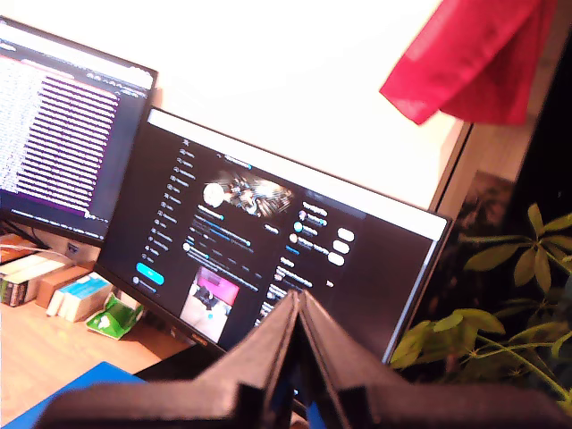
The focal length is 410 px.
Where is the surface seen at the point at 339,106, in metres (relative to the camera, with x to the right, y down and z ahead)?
(0.083, -0.188, 0.708)

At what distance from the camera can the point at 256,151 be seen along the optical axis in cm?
64.4

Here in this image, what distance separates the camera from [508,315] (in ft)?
1.864

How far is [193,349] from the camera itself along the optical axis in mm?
811

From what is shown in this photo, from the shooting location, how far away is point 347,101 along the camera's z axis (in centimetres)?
70.4

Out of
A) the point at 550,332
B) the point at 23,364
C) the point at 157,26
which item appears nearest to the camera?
the point at 550,332

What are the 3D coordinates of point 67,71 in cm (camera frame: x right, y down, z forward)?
(-43.2, -27.6, 79.0)

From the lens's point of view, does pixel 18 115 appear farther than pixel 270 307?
Yes

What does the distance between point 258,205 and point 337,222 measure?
0.434 feet

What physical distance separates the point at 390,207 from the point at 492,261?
184 mm

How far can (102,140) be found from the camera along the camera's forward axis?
81.7 centimetres

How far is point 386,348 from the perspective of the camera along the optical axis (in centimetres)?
52.7

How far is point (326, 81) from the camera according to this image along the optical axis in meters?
0.713

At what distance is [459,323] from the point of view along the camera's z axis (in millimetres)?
511

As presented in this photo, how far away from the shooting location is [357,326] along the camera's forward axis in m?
0.547

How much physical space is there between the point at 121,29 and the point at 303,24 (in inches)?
15.14

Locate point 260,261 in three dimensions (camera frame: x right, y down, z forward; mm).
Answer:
(-47, 72, 622)

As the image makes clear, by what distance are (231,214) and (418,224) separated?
28.9 cm

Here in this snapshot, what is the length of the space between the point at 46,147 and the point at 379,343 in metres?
0.725

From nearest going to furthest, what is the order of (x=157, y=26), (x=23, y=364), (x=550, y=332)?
(x=550, y=332)
(x=23, y=364)
(x=157, y=26)

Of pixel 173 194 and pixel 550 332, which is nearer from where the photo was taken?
pixel 550 332

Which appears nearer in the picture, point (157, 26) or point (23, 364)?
point (23, 364)

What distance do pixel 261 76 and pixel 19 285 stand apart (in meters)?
0.600
